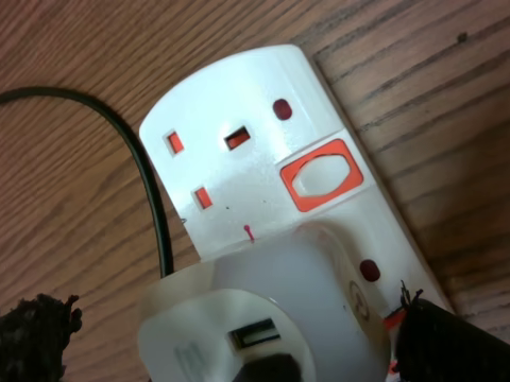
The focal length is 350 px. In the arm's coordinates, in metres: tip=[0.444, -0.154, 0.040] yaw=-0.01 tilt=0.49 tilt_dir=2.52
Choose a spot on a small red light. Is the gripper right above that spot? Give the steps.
Small red light: pixel (282, 107)
Spot straight below the gripper: (237, 315)
Gap right in the image: about 0.004 m
Gap up in the image: about 0.058 m
Image right, in the arm's axes = (cos(yaw), sin(yaw)) = (cos(-0.01), sin(-0.01)) = (1.000, -0.010)
Image up, in the arm's axes = (-sin(yaw), cos(yaw)) = (0.010, 1.000)
Move = gap right * image right + gap up * image up = 0.004 * (1.000, -0.010) + 0.058 * (0.010, 1.000) = (0.005, 0.058) m
New position = tip + move = (0.444, -0.154) + (0.005, 0.058) = (0.449, -0.096) m
Length of the move = sqrt(0.005^2 + 0.058^2) = 0.058 m
Lined up (within 0.02 m)? 0.058 >= 0.02, so no
